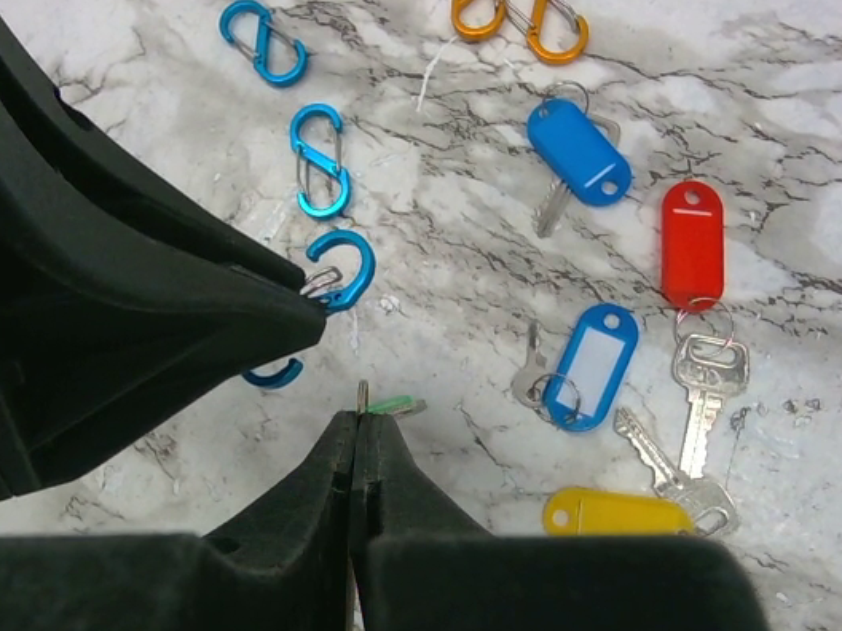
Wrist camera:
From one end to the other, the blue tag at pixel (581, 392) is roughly five centimetres.
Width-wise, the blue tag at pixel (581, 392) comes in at two centimetres.
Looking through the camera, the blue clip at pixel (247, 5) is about twenty-eight centimetres away.
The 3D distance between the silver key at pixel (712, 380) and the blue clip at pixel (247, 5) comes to twenty-five centimetres.
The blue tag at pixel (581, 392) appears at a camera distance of twenty-two centimetres.
